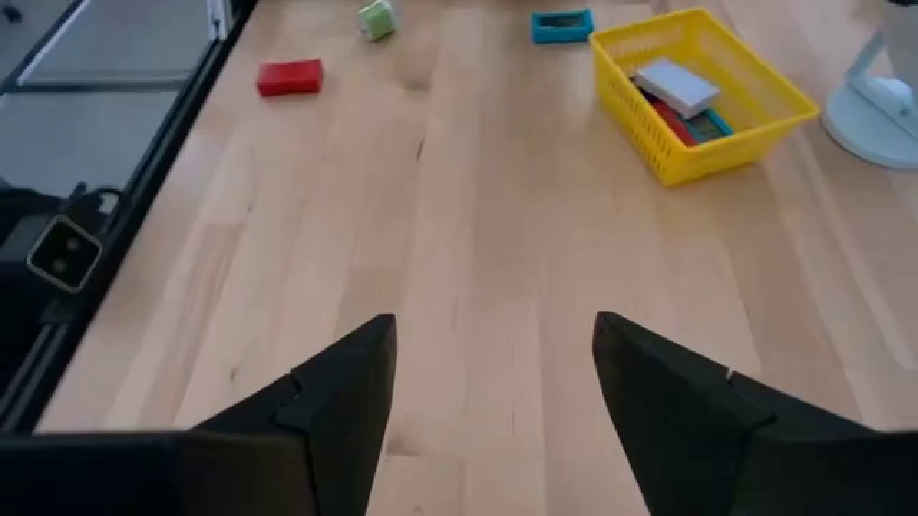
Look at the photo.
what sideways move puts the gripper in line with the white block at (674, 83)? (in millimeters)
The left-right offset of the white block at (674, 83) with respect to the end effector is 174 millimeters right.
How far away from the viewer does the white block at (674, 83) sit? (in millimeters)
The z-distance from the camera to the white block at (674, 83) is 396 millimeters.
Should the gripper go up or down in the onboard camera view so it's aimed squarely at the white block at (674, 83)?
To face the white block at (674, 83) head-on, the arm should shift in its camera frame up.
